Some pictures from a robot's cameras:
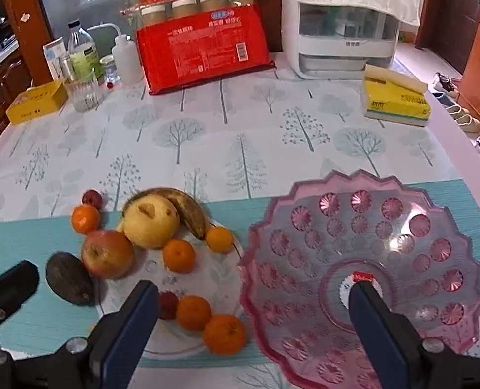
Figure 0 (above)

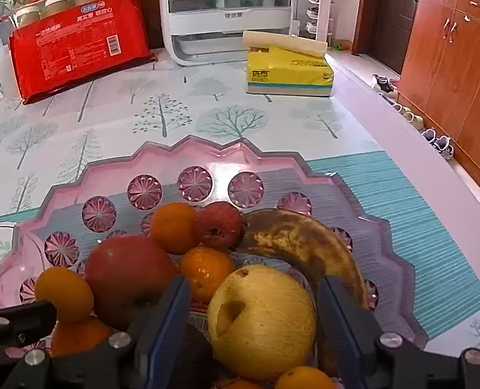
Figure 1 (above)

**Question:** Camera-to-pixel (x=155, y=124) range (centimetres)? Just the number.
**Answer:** 39.2

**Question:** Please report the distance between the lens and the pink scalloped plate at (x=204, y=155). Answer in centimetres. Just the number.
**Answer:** 24.3

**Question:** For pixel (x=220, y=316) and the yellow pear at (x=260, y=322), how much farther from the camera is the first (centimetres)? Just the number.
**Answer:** 2.3

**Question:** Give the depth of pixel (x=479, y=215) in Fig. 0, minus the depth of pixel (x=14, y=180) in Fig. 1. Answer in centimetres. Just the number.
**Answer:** 5.2

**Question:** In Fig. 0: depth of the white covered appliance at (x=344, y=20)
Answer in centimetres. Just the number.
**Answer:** 51.5

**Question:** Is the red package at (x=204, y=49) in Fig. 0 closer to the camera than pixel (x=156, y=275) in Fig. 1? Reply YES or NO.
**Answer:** NO

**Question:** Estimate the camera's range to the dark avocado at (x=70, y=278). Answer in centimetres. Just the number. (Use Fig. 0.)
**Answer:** 31.0

